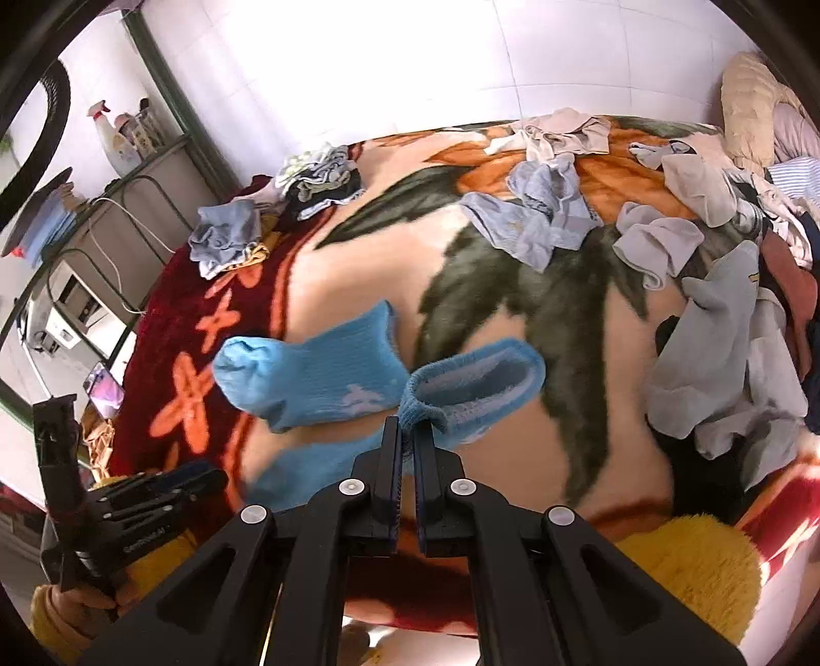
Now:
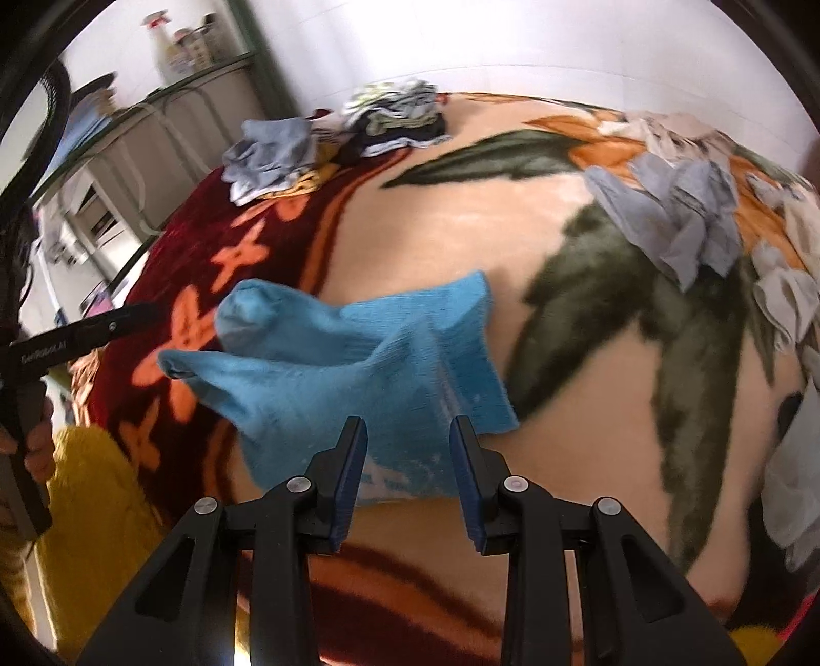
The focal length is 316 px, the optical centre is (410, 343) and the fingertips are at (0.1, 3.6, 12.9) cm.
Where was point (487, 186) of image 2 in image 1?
[390, 232]
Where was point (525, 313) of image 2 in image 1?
[420, 320]
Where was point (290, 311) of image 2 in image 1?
[267, 354]
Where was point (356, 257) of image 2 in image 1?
[305, 307]
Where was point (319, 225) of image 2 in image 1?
[274, 287]
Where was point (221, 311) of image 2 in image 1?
[216, 364]
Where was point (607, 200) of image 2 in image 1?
[477, 219]
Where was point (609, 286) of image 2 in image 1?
[479, 285]
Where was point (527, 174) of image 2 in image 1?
[419, 213]
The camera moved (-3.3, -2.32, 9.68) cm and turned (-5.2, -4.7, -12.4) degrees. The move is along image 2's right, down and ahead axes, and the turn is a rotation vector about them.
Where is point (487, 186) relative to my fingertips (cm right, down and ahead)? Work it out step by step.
Same point in image 1: (390, 232)
Lens distortion: too large to triangulate
Depth by eye: about 25.9 cm
Right of the camera: about 7.1 cm
Down from the camera: about -14.4 cm
From the fingertips = (right, down, depth) - fingertips = (7.1, -14.4, 25.9) - (0.1, 3.6, 12.9) = (7.0, -18.0, 13.0) cm
Is that point where the fingertips would close? no
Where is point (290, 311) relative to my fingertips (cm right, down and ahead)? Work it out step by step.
Same point in image 1: (267, 354)
Lens distortion: small
Without the rotation = (267, 354) rotated by (5.2, 4.7, 12.4) degrees = (300, 298)
Disparity in y = 298 - 311 = -13 px
Pixels from centre = 298 - 343 = -45 px
Depth = (focal length * move down - pixels from centre * move ahead) / disparity = (316 * (-2.32) - (-45) * 9.68) / (-13) = (-733.12 - (-435.6)) / (-13) = -297.52 / (-13) = 22.9 cm
Right of the camera: about -9.2 cm
Down from the camera: about -2.4 cm
From the fingertips = (right, down, depth) - fingertips = (-9.2, -2.4, 22.9) - (0.1, 3.6, 12.9) = (-9.3, -6.0, 10.0) cm
Is that point where the fingertips would close? no
